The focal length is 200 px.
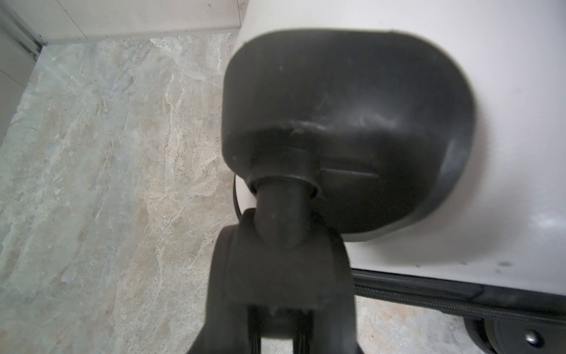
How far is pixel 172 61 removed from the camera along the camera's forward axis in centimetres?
33.5

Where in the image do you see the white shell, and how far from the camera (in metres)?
[505,122], 0.052 metres

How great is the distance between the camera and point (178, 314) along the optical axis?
214 mm

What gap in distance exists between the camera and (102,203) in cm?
25.4

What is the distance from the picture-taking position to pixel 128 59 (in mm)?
337

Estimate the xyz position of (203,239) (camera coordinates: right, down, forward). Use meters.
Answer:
(-0.085, 0.059, 0.240)

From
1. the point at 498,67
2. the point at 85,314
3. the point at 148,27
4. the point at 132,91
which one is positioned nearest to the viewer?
the point at 498,67

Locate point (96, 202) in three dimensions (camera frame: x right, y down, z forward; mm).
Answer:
(-228, 19, 254)

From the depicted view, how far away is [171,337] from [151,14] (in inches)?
19.54

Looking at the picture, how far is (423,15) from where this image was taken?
5.1cm

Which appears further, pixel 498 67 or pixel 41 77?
pixel 41 77

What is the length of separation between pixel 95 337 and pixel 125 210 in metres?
0.127

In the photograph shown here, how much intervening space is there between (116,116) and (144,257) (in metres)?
0.206

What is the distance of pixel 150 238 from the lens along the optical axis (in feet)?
0.786

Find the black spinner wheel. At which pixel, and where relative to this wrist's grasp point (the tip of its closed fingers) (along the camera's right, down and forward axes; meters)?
[279,291], offset (0.002, -0.027, -0.045)

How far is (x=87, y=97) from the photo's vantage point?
0.310m

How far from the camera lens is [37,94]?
31.2cm

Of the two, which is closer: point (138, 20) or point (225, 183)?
point (225, 183)

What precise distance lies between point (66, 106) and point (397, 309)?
1.709 feet
